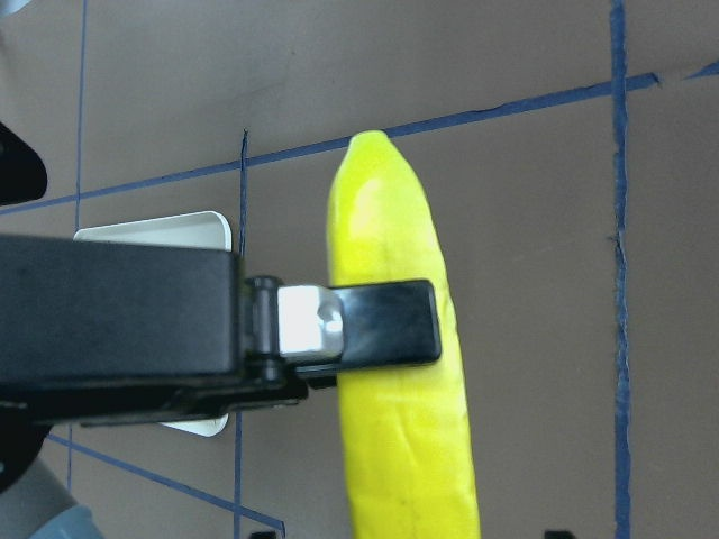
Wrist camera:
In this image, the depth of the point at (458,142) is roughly 0.445 m.
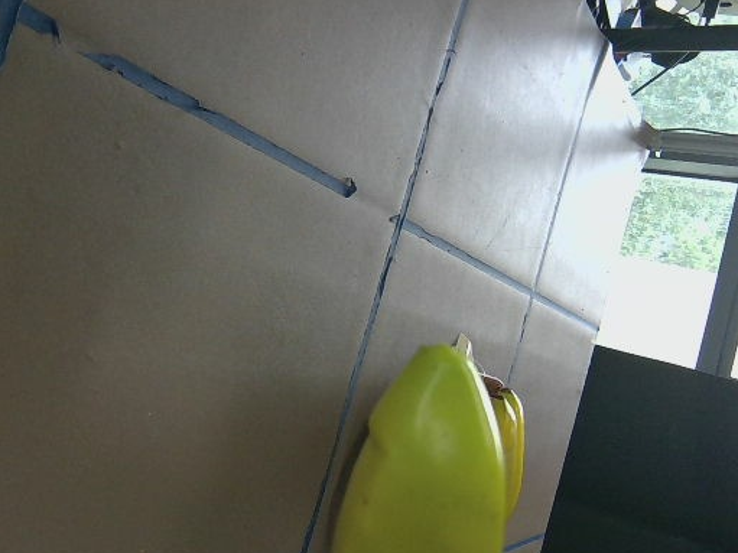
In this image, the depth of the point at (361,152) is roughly 0.570 m.
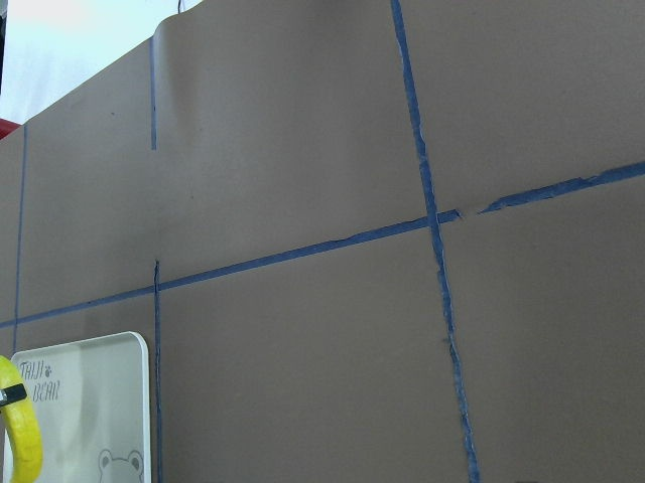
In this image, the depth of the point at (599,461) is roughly 0.338 m.
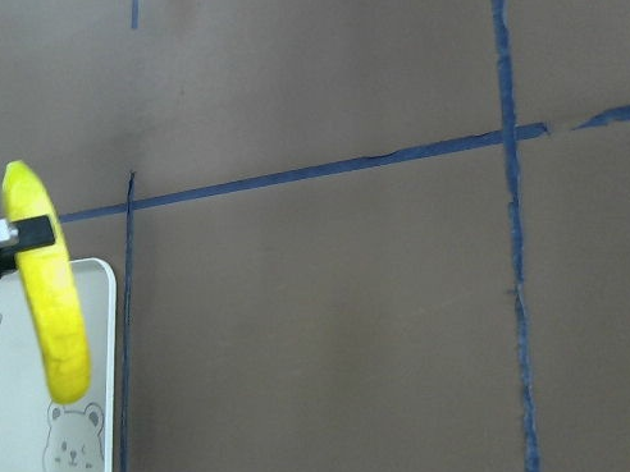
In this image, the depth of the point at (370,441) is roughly 0.459 m.
